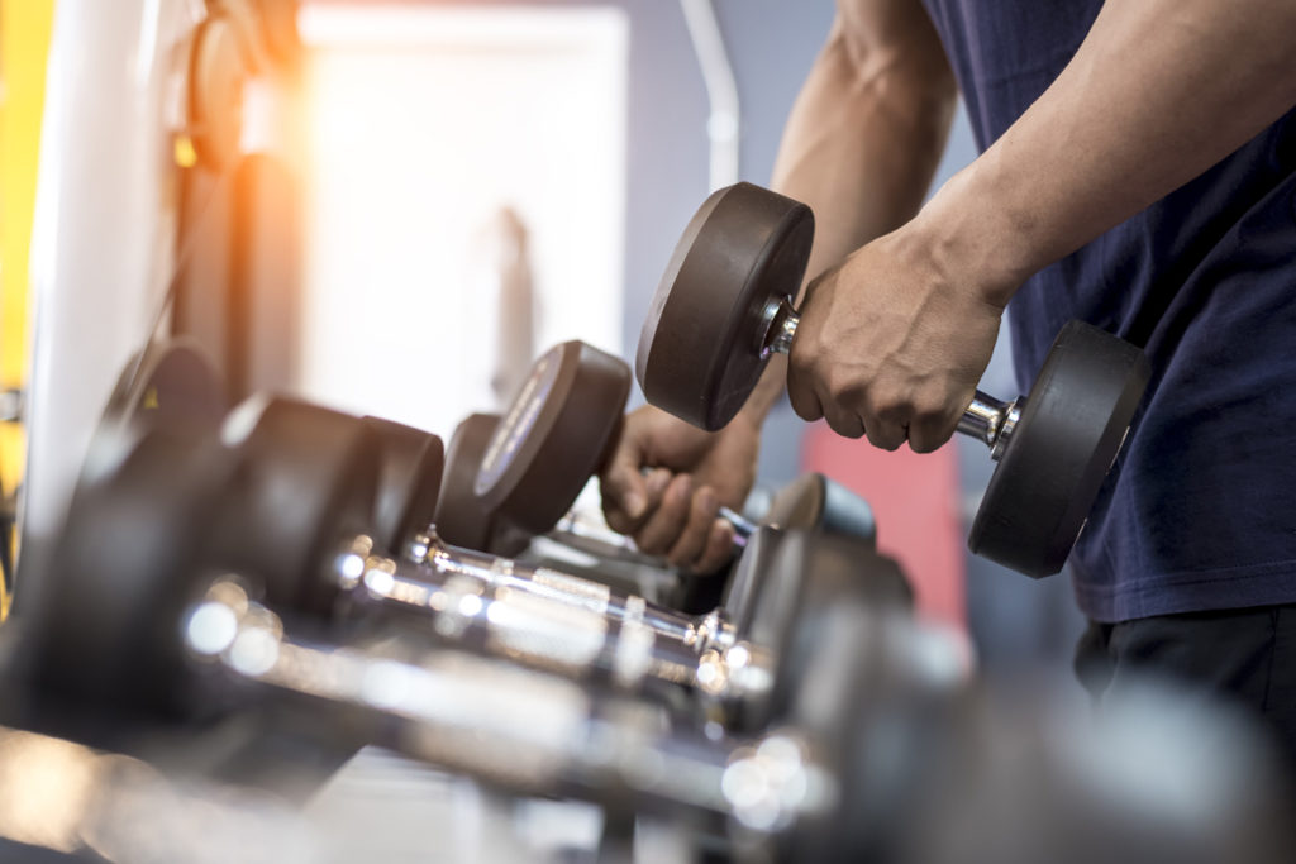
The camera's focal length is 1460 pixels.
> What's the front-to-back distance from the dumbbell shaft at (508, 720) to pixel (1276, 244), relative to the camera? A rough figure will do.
0.28 meters
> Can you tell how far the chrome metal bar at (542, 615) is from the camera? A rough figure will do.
0.59 meters
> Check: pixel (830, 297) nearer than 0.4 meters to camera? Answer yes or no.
no
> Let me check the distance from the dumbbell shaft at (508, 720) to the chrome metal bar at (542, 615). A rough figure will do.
0.13 meters
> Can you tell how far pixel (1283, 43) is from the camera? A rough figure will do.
0.63 meters
